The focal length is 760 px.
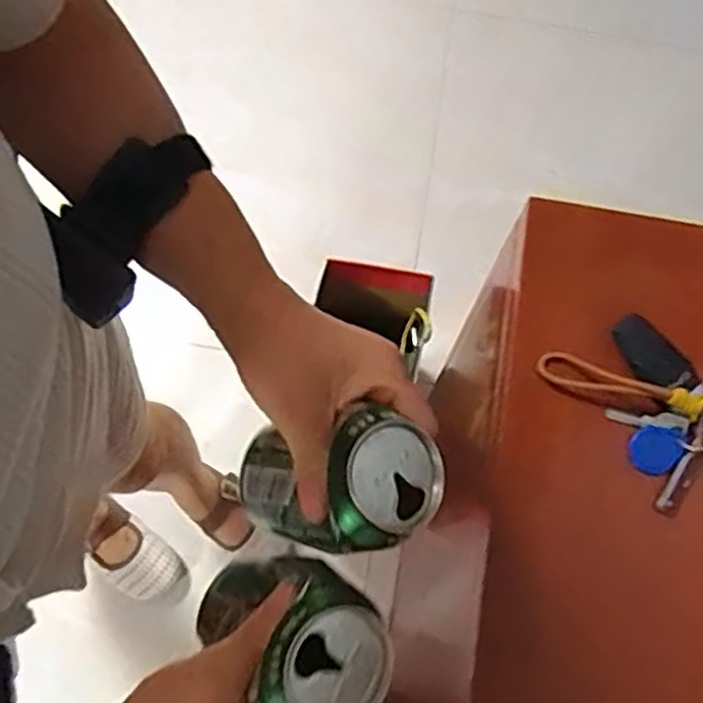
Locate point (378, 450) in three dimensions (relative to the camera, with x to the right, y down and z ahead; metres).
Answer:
(0.013, 0.047, 0.360)

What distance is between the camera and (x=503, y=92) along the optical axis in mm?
1652

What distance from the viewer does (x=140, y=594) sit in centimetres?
122.2

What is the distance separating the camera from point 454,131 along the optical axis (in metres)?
1.694

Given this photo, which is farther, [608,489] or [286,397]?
[608,489]

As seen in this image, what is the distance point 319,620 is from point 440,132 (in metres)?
1.518

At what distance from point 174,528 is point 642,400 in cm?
93.7

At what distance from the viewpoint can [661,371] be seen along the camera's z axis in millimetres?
514

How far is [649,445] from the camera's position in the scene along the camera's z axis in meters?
0.505

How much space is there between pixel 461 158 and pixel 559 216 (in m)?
1.181

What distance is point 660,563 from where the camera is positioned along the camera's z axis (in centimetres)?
55.7

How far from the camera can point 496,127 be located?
1649 millimetres

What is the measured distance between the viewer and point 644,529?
0.561 meters

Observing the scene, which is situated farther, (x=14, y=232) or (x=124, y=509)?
(x=124, y=509)

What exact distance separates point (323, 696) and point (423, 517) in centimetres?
9.1

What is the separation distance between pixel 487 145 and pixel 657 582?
4.132ft

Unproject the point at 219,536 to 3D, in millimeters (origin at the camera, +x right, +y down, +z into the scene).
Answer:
(-215, 301, 1251)

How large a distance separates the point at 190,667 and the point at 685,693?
1.265 feet

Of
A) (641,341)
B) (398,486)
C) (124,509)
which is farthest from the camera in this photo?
(124,509)

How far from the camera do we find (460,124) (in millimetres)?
1686

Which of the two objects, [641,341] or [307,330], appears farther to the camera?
[641,341]

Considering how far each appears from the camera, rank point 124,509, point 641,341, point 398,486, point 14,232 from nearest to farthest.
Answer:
point 14,232
point 398,486
point 641,341
point 124,509

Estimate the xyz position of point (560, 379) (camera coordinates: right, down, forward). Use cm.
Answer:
(14.2, 1.9, 51.2)
